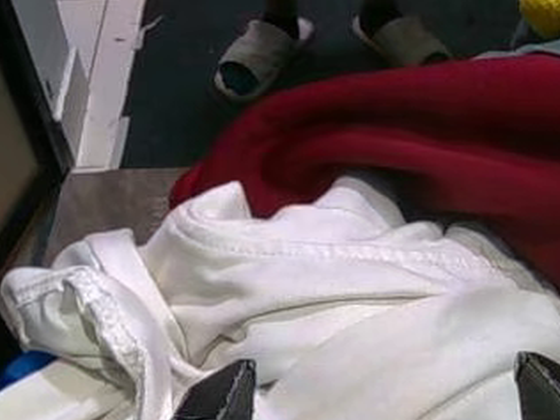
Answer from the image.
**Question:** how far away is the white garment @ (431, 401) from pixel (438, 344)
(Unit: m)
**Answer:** 0.015

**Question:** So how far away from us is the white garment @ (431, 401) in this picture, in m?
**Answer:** 0.145

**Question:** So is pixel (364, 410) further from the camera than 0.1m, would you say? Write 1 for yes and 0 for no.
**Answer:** 1

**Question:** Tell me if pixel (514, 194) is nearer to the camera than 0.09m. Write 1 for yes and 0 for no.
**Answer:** 0

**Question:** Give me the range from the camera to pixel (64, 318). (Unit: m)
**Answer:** 0.197

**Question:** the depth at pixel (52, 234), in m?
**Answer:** 1.052

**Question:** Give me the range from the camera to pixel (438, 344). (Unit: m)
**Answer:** 0.155

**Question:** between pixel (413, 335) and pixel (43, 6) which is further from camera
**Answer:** pixel (43, 6)

